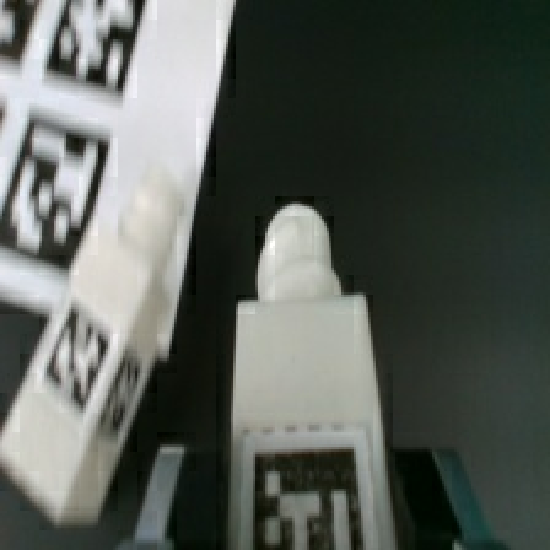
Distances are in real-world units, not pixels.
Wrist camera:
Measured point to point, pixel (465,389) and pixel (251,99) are 13 cm apart.
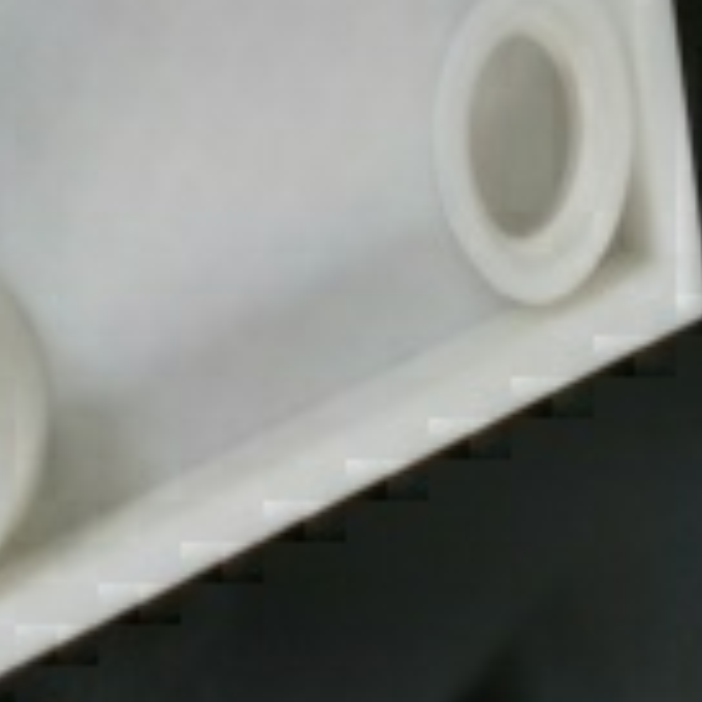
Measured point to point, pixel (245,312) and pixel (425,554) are 5 cm apart.
